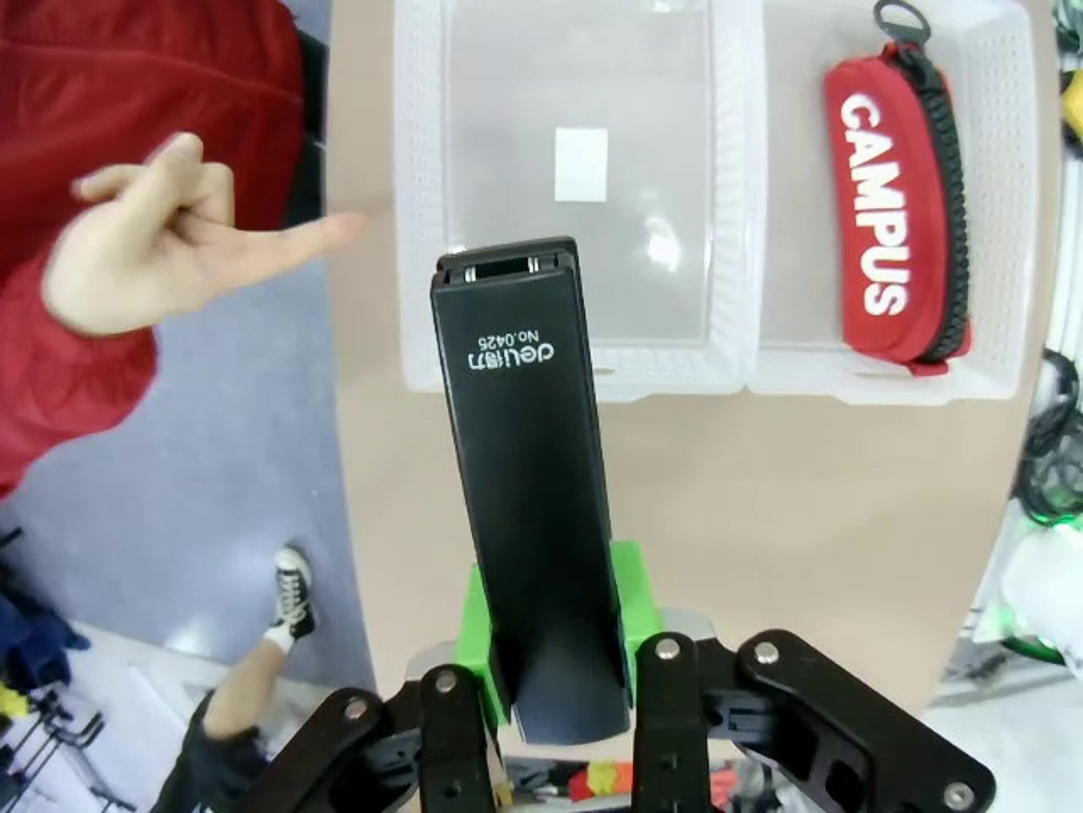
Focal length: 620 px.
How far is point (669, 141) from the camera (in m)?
0.385
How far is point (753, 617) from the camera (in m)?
0.506
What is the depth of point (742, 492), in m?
0.467
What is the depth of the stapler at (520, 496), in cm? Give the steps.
Real size ≈ 2.7 cm
Edge pixels: (466, 503), (605, 486)
Apparent size = √((605 − 466)² + (503 − 486)²) = 140 px
Distance = focal length × real size / apparent size = 620 × 2.7 / 140 = 12.0 cm
